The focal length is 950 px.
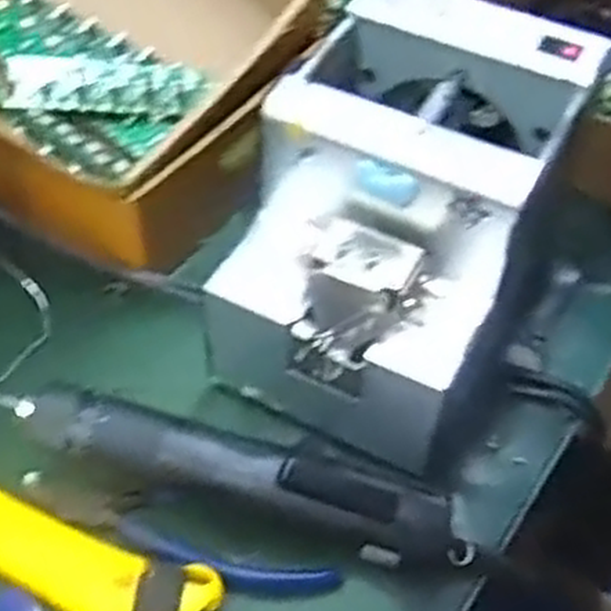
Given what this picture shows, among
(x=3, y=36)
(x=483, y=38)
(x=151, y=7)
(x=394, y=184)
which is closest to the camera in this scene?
(x=394, y=184)

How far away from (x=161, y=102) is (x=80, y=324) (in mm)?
137

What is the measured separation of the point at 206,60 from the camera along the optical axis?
2.055 ft

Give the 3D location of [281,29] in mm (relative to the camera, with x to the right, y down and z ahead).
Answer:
(-14, -158, 561)

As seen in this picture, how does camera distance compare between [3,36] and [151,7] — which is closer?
[3,36]

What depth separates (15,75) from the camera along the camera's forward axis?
0.543 m

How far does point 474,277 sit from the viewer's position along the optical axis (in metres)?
0.431

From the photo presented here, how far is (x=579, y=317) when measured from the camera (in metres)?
0.543

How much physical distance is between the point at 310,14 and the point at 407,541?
1.017ft

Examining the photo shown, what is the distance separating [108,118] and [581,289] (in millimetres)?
289

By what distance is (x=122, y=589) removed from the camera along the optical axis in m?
0.399

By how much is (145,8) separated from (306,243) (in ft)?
0.902

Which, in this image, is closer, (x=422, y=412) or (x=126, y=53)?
(x=422, y=412)

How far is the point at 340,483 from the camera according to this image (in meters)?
0.419

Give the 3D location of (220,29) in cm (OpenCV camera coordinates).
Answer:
(-5.5, -17.7, 62.5)

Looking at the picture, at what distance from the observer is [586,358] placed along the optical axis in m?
0.524

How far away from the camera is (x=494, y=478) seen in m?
0.473

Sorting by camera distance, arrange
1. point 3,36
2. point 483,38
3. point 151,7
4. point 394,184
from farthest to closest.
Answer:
point 151,7
point 3,36
point 483,38
point 394,184

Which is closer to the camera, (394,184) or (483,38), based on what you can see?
(394,184)

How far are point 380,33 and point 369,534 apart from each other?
0.785ft

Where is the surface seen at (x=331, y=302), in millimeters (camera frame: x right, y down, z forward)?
(11, -1, 425)

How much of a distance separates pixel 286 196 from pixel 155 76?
147mm

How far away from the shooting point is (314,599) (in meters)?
0.422
